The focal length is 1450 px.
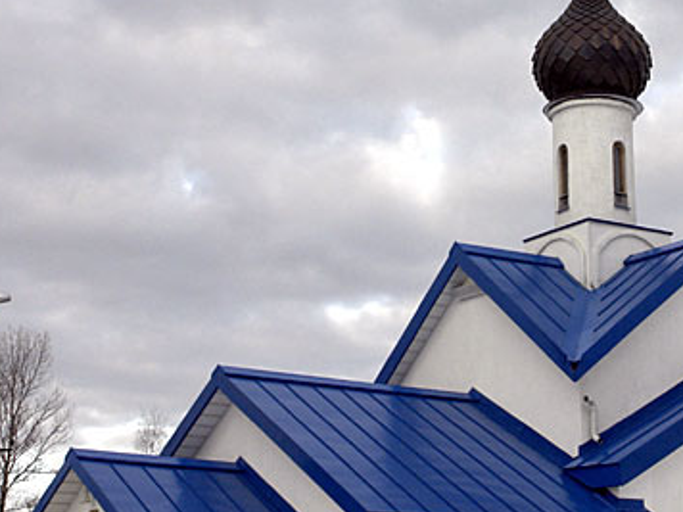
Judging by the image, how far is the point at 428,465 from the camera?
20.5m

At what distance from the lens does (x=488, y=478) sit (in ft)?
67.4

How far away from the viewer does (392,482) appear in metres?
19.4

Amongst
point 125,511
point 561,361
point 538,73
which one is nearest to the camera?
point 125,511

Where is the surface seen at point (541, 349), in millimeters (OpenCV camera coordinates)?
(3179, 1493, 22925)

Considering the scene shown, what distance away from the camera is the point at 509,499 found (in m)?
19.9

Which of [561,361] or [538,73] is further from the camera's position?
[538,73]

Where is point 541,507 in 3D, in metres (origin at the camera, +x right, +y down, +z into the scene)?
(2.77, 3.47, 19.89)

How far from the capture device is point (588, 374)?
22.4 m

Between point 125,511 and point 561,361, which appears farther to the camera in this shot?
point 561,361

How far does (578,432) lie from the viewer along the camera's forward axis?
22201 mm

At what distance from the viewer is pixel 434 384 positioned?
2554 centimetres

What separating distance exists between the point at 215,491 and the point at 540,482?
468cm

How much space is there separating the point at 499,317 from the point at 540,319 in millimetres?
1114

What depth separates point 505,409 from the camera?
23746 millimetres

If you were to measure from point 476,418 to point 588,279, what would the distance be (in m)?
3.81

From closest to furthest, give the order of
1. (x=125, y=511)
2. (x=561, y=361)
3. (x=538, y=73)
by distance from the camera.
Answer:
(x=125, y=511)
(x=561, y=361)
(x=538, y=73)

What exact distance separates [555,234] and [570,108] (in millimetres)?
2378

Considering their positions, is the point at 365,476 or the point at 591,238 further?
the point at 591,238

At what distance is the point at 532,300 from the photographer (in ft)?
78.7

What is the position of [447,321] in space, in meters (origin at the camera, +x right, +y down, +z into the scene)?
(1.88, 1.16, 25.56)

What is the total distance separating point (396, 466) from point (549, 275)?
6.78 m

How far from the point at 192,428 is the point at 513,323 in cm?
554
